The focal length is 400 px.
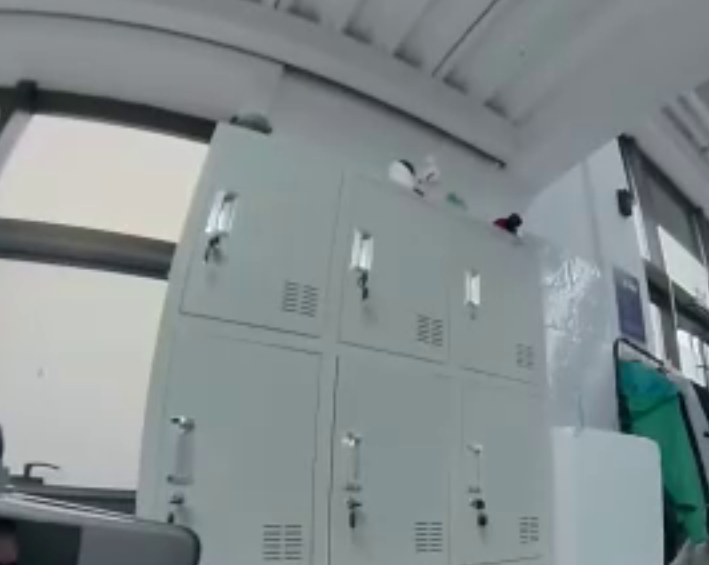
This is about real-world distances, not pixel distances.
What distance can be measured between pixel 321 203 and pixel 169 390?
497 millimetres

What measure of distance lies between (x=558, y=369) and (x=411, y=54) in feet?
5.132

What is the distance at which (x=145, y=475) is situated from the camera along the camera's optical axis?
0.585 meters

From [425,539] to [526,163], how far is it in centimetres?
186.6

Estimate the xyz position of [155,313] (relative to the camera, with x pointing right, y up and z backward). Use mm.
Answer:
(-691, -76, -1421)

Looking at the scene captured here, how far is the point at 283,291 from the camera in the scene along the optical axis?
0.814 m

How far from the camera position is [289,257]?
85.2cm

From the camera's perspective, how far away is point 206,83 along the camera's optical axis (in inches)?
68.05

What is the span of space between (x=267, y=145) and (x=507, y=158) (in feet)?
4.853

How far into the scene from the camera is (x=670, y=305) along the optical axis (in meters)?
2.915

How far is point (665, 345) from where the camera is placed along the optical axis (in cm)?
267.9

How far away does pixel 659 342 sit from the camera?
265.1 centimetres

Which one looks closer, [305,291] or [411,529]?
[411,529]

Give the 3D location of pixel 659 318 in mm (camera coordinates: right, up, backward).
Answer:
(2480, -137, -2785)

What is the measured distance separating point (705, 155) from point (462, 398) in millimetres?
5164

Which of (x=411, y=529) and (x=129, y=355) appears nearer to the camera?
(x=411, y=529)

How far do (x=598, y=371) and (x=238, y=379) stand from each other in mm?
1162

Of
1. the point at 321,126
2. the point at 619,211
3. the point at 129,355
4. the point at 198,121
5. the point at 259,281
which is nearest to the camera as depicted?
the point at 259,281

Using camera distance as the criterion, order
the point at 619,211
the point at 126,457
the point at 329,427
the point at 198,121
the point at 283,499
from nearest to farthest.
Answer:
the point at 283,499 < the point at 329,427 < the point at 126,457 < the point at 198,121 < the point at 619,211

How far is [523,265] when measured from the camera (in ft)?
3.718

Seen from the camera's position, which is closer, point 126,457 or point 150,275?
point 126,457

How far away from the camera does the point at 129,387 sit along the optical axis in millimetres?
1280

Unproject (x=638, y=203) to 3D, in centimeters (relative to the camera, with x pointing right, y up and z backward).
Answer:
(262.5, 93.6, -343.5)
